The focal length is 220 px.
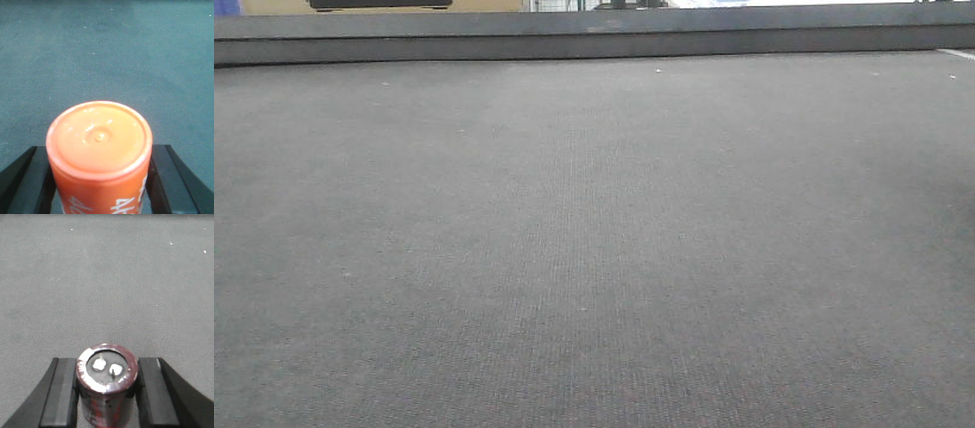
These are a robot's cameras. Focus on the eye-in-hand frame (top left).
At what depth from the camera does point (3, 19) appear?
26.03 inches

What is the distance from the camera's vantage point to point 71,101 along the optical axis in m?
0.485

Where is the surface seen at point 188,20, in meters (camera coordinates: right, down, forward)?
(0.259, -0.277, 0.710)

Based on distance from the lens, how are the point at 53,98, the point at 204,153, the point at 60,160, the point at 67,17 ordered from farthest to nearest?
the point at 67,17 > the point at 53,98 > the point at 204,153 > the point at 60,160

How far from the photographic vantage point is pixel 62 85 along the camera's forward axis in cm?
51.1

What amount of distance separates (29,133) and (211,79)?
1.447ft

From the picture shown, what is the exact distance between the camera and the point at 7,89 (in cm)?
49.2

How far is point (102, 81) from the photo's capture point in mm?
527

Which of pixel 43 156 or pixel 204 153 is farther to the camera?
pixel 204 153

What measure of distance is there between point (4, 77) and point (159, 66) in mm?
387

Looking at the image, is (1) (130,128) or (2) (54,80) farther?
(2) (54,80)

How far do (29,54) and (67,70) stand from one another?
0.397ft

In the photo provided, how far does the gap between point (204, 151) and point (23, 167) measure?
405 mm

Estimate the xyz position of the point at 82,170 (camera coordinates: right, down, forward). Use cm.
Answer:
(-0.9, 2.3, 8.0)

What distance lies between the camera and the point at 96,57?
57.9cm

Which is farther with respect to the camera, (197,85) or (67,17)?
(67,17)

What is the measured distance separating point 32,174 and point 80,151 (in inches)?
0.87

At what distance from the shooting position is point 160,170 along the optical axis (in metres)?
0.090

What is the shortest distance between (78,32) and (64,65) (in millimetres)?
147

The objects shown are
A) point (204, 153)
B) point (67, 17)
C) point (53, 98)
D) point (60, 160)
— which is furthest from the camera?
point (67, 17)

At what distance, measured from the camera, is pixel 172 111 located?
1.580 ft

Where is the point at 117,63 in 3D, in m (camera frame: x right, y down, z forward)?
(0.027, -0.113, 0.568)

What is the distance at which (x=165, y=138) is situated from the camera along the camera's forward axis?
44.0cm
